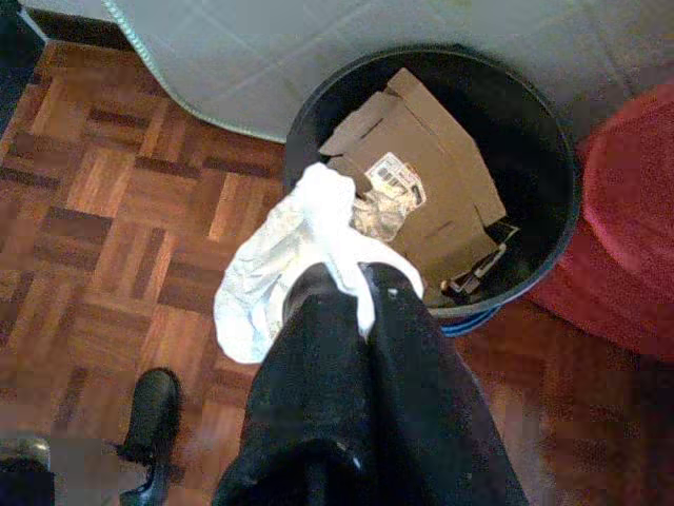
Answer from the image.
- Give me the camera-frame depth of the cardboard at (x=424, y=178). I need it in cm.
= 51.7
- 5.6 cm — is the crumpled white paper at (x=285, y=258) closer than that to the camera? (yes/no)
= No.
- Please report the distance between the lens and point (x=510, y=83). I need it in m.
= 0.429
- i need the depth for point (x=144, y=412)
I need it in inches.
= 24.3
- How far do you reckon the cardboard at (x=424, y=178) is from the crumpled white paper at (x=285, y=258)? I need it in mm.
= 434
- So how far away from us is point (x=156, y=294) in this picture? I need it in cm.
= 69.7
